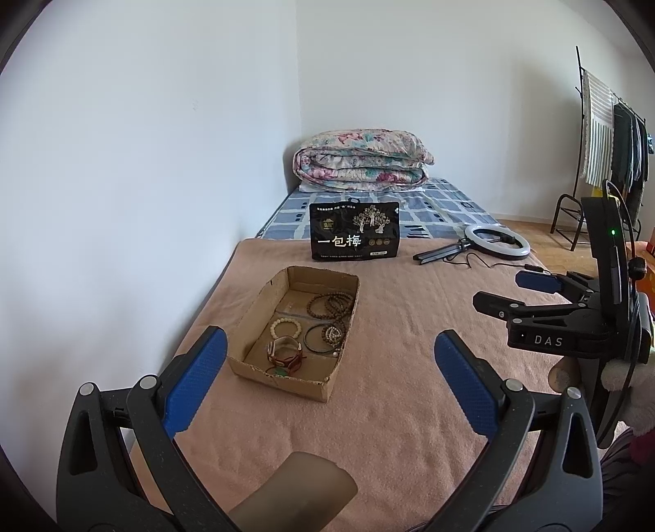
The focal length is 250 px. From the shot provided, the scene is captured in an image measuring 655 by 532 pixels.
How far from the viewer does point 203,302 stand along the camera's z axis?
0.542 meters

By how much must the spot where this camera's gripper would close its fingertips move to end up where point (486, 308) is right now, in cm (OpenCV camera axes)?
(13.2, 0.7, 4.7)

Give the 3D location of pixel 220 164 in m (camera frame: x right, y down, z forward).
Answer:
(-0.285, -0.247, 0.598)

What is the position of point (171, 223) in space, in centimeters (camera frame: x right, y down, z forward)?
(-30.6, -6.6, 42.2)

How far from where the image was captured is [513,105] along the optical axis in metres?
1.260

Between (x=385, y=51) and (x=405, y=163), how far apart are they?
34.93 inches

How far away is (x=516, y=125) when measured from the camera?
1.333 m

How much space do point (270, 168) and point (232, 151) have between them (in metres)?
0.366

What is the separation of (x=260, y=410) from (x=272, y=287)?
0.245m

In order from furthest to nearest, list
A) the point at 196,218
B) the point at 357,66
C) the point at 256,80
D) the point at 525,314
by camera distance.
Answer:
the point at 357,66, the point at 256,80, the point at 196,218, the point at 525,314

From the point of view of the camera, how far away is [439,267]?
2.013ft

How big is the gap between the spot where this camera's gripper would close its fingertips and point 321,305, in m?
0.381

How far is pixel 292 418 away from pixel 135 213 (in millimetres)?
401

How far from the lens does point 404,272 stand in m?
0.604

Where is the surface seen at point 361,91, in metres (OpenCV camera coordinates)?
(0.219, -1.101, 1.400)

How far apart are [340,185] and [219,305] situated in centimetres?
94.3

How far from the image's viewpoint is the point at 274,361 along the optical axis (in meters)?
0.366

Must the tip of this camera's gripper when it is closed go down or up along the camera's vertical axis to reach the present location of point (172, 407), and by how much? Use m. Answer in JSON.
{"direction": "down", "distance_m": 0.017}

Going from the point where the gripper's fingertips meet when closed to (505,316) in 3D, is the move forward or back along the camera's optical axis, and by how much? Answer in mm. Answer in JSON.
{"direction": "forward", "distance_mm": 24}

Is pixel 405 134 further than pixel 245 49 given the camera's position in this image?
Yes

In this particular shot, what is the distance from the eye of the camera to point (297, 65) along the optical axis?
4.340ft

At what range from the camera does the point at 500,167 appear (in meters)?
1.537

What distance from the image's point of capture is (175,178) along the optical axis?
1.385 feet

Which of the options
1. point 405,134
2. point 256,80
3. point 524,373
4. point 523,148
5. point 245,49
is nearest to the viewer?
point 524,373

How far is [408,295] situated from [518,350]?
0.271 meters

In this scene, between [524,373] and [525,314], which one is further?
[524,373]

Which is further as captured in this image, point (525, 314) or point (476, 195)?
point (476, 195)
